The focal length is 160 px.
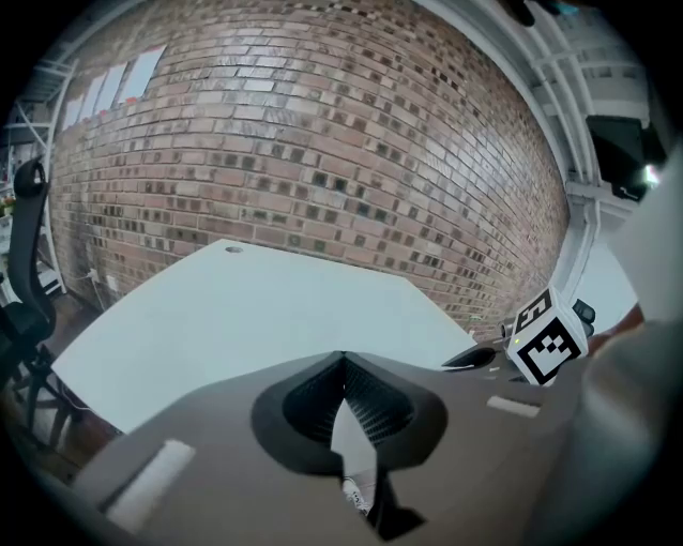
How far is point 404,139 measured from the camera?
0.499 m

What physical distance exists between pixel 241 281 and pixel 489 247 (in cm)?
126.9

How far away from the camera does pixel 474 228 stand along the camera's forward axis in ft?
2.375

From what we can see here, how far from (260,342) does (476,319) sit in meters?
1.536

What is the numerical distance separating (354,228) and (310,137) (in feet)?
1.211

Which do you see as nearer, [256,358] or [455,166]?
[256,358]

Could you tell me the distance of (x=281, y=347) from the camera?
207 millimetres

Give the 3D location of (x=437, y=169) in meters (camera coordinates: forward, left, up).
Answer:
(0.568, -0.416, 0.448)

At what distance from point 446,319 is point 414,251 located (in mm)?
361

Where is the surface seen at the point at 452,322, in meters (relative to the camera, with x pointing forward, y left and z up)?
(0.431, -0.343, -0.155)

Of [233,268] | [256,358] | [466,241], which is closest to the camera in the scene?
[256,358]

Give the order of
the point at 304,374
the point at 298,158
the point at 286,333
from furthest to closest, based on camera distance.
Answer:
1. the point at 298,158
2. the point at 286,333
3. the point at 304,374

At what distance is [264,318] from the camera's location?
0.247 m

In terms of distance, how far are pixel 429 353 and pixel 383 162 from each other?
632mm

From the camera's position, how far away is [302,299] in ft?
1.100

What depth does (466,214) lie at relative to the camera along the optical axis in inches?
26.78

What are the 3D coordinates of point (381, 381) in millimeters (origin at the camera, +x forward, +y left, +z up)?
(66, -19, -51)

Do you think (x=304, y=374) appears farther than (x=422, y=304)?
No

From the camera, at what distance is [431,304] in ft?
1.698

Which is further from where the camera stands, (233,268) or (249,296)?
(233,268)

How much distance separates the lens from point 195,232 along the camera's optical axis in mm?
488

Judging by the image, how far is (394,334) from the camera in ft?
1.021

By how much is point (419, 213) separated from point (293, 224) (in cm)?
52.2
